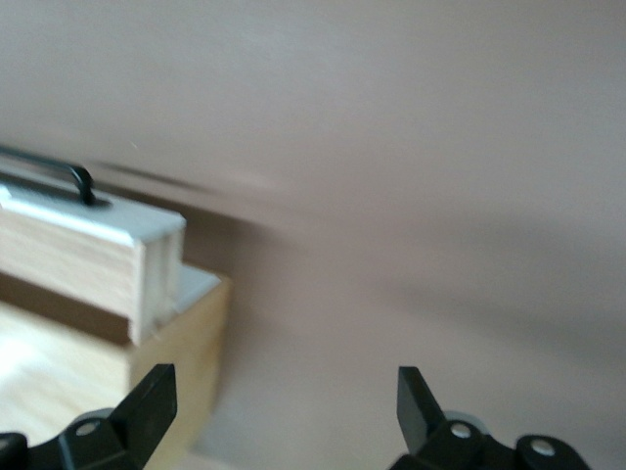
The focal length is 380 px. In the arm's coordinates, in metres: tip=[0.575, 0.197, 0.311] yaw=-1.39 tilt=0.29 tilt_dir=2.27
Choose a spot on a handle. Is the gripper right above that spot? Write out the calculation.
Handle: pixel (81, 176)
Where the gripper would land: (368, 221)
Error right in the image ~ -0.252 m
Error up in the image ~ 0.065 m
Image right, in the arm's axes = (cos(yaw), sin(yaw)) = (cos(-1.39), sin(-1.39)) = (0.180, -0.984)
Image up, in the arm's axes = (-sin(yaw), cos(yaw)) = (0.984, 0.180)
Move = error right * image right + error up * image up = -0.252 * (0.180, -0.984) + 0.065 * (0.984, 0.180) = (0.019, 0.260) m
Target = tip + move = (0.575, 0.197) + (0.019, 0.260) = (0.594, 0.457) m
Distance to move = sqrt(0.019**2 + 0.260**2) = 0.261 m
Lined up (within 0.02 m)? 0.261 >= 0.02, so no
